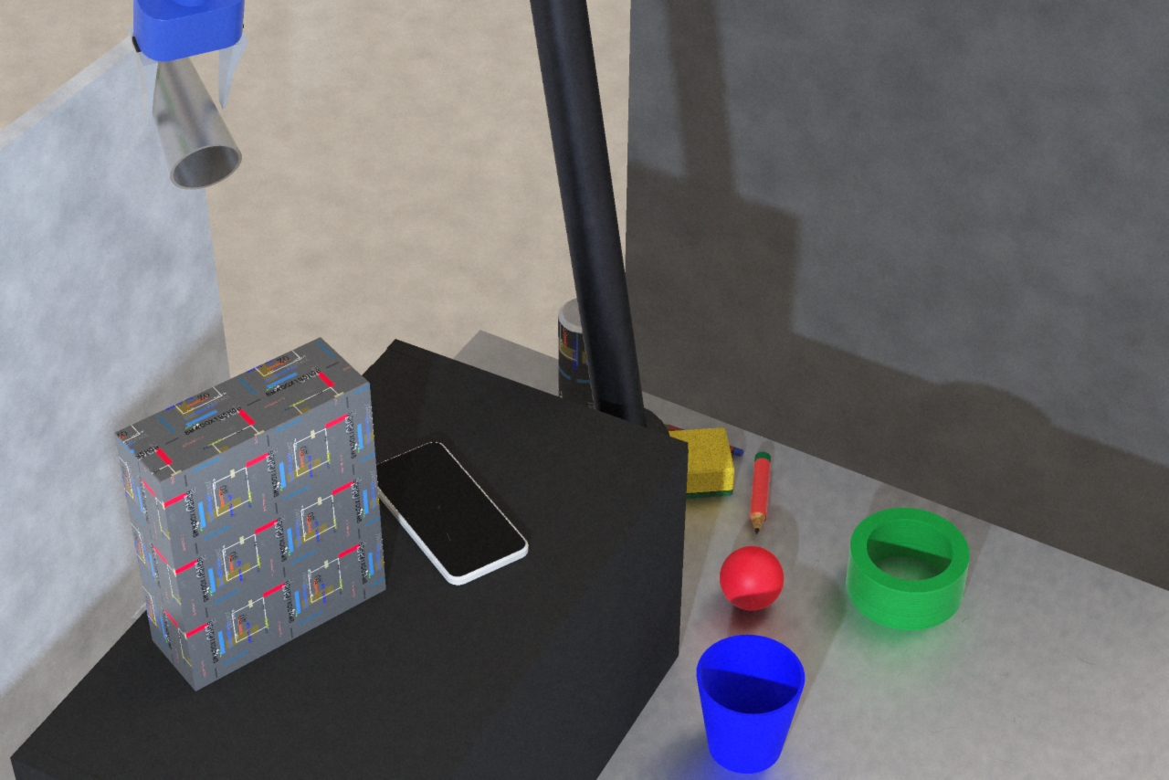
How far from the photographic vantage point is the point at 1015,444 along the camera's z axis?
2.43 meters

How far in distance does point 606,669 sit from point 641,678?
0.10 meters

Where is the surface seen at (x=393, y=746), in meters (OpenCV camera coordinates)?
(-0.132, 0.247, 1.544)

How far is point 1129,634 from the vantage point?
1.95 meters

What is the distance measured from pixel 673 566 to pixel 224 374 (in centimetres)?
86.7

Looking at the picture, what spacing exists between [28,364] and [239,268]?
1.30 metres

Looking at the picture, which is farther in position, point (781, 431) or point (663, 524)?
point (781, 431)

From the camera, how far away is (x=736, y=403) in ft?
8.58

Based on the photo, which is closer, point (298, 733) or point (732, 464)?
point (298, 733)

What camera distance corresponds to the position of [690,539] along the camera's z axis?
203.8 cm

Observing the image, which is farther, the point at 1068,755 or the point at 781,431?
the point at 781,431

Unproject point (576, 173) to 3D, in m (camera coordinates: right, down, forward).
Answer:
(-0.006, -0.164, 1.697)

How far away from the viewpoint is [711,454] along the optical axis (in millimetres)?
2073

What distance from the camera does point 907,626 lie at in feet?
6.40

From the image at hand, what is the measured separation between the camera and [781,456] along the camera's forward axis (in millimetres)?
2122

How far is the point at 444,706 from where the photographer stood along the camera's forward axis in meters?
1.57

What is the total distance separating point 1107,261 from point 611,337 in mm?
671
